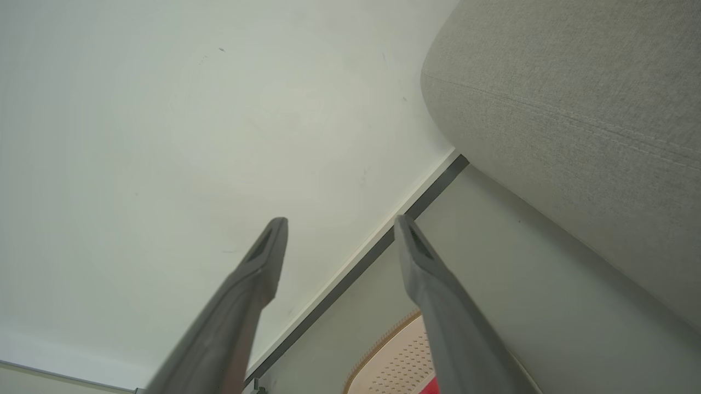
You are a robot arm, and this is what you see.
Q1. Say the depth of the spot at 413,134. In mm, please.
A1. 609 millimeters

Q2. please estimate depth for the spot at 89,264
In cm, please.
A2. 61.6 centimeters

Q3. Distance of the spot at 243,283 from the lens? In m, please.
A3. 0.078 meters

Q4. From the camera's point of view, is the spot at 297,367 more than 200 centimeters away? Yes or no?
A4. no

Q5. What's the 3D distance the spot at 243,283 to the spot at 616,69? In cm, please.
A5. 24.9 centimeters

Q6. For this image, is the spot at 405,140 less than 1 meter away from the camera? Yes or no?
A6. yes

